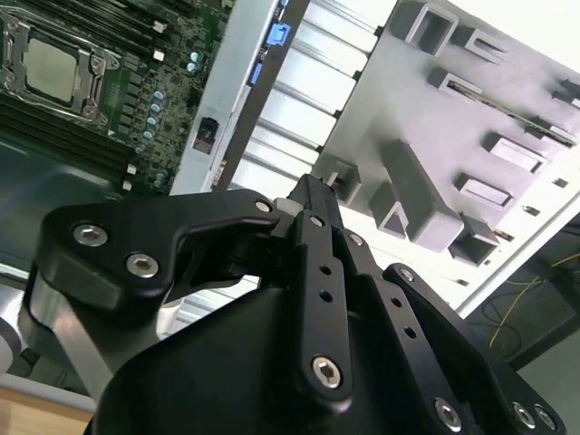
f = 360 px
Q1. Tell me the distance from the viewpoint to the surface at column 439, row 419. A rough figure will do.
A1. 6 cm

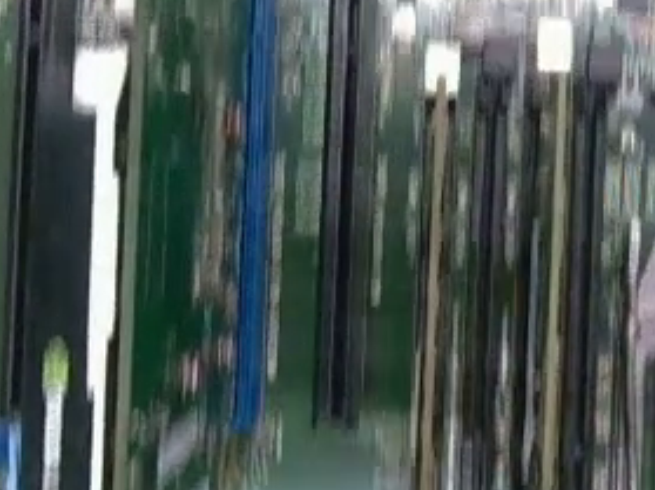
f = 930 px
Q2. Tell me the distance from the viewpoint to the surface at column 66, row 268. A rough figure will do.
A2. 13 cm

